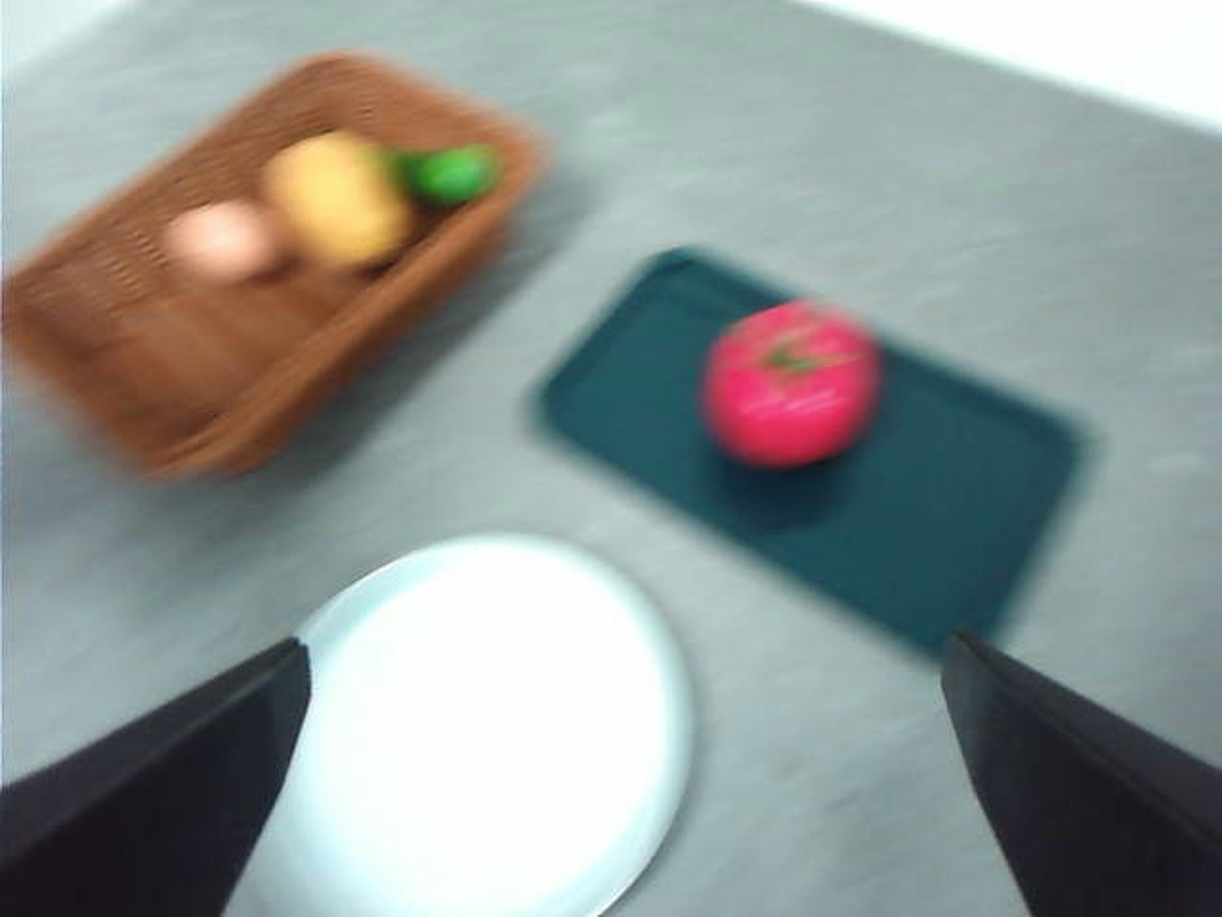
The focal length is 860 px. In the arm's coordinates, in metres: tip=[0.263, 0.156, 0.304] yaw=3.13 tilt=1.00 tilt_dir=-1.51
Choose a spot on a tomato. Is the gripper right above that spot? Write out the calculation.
Tomato: at (793, 383)
Spot straight below the gripper: below the picture
Offset right in the picture ≈ 0.058 m
Offset up in the picture ≈ 0.219 m
Picture right, in the arm's axes = (cos(yaw), sin(yaw)) = (cos(3.13), sin(3.13)) = (-1.000, 0.012)
Picture up, in the arm's axes = (-sin(yaw), cos(yaw)) = (-0.012, -1.000)
Move = offset right × picture right + offset up × picture up = 0.058 × (-1.000, 0.012) + 0.219 × (-0.012, -1.000) = (-0.061, -0.218) m
Target = tip + move = (0.263, 0.156) + (-0.061, -0.218) = (0.202, -0.062) m
Distance to move = √((-0.061)² + (-0.218)²) = 0.226 m
Lined up (within 0.02 m)? 0.226 ≥ 0.02, so no
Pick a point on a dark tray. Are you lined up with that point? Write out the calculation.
Dark tray: at (936, 518)
Spot straight below the gripper: below the picture
Offset right in the picture ≈ 0.129 m
Offset up in the picture ≈ 0.182 m
Picture right, in the arm's axes = (cos(yaw), sin(yaw)) = (cos(3.13), sin(3.13)) = (-1.000, 0.012)
Picture up, in the arm's axes = (-sin(yaw), cos(yaw)) = (-0.012, -1.000)
Move = offset right × picture right + offset up × picture up = 0.129 × (-1.000, 0.012) + 0.182 × (-0.012, -1.000) = (-0.131, -0.180) m
Target = tip + move = (0.263, 0.156) + (-0.131, -0.180) = (0.132, -0.024) m
Distance to move = √((-0.131)² + (-0.180)²) = 0.223 m
Lined up (within 0.02 m)? 0.223 ≥ 0.02, so no
